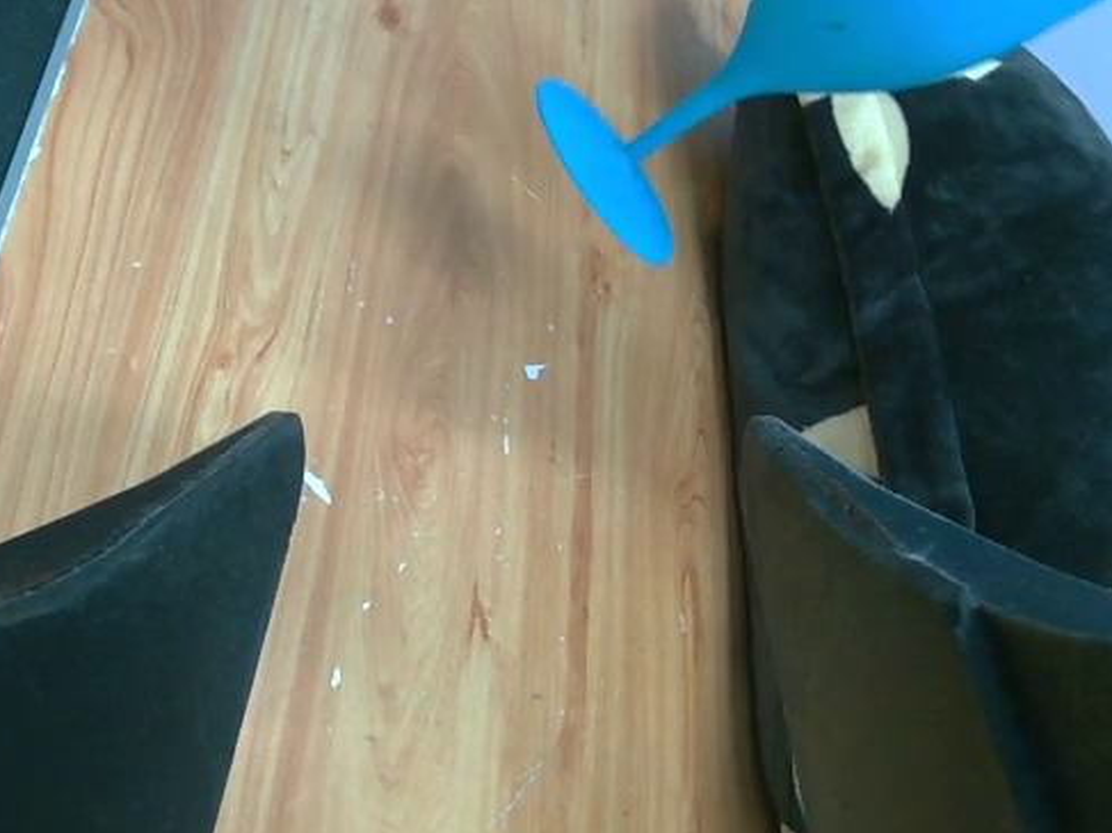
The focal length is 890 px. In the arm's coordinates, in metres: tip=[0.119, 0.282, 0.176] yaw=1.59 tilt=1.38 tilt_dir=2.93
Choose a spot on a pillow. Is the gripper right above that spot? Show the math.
Pillow: pixel (962, 302)
Where the gripper would land: (73, 538)
Gap right in the picture: about 0.336 m
Gap up in the picture: about 0.146 m
Picture right, in the arm's axes = (cos(yaw), sin(yaw)) = (cos(1.59), sin(1.59)) = (-0.019, 1.000)
Picture up, in the arm's axes = (-sin(yaw), cos(yaw)) = (-1.000, -0.019)
Move = gap right * picture right + gap up * picture up = 0.336 * (-0.019, 1.000) + 0.146 * (-1.000, -0.019) = (-0.152, 0.333) m
Goal = tip + move = (0.119, 0.282) + (-0.152, 0.333) = (-0.033, 0.615) m
Length of the move = sqrt((-0.152)^2 + 0.333^2) = 0.366 m
Lined up (within 0.02 m)? 0.366 >= 0.02, so no
